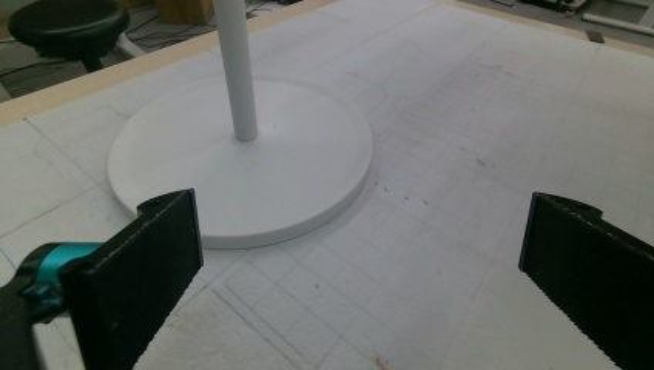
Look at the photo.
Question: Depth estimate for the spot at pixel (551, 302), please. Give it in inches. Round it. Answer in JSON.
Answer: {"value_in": 8}

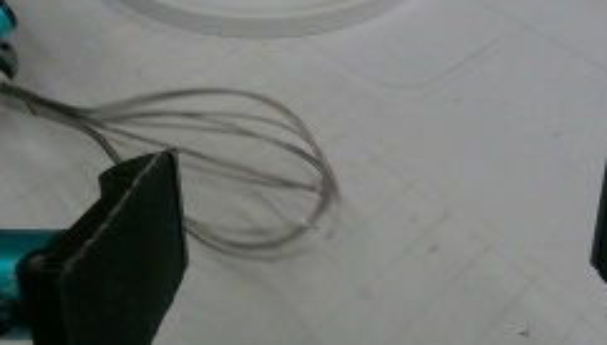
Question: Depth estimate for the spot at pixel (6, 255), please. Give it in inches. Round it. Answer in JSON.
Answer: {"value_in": 3}

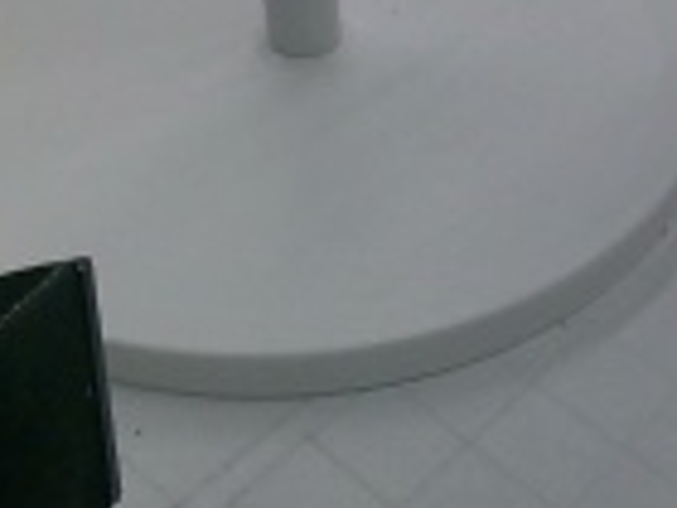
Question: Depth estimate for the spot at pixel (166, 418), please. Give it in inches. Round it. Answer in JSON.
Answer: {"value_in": 8}

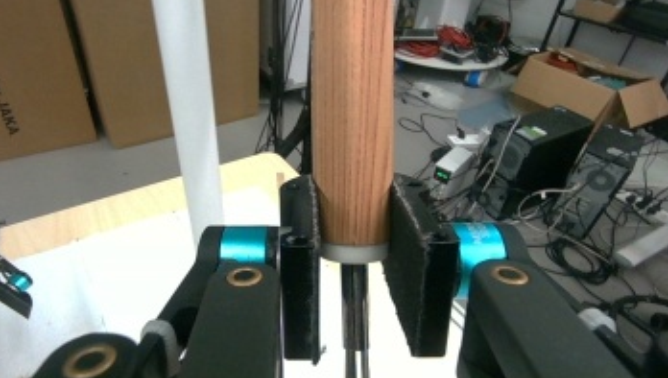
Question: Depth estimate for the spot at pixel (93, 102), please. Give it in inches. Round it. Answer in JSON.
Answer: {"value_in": 70}

